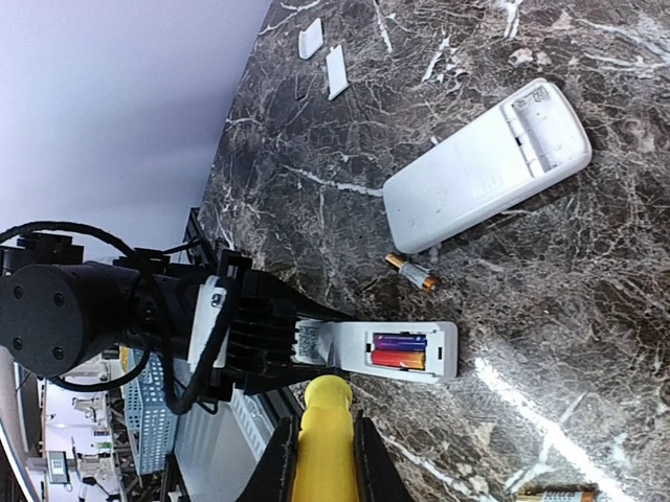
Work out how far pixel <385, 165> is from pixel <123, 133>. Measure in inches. Looks like 19.9 in.
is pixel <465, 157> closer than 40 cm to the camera yes
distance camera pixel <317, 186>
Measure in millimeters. It's 331 mm away.
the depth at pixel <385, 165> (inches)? I'd say 10.3 in.
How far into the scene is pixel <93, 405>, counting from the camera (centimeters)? Roughly 281.5 cm from the viewpoint.
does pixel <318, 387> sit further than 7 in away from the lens no
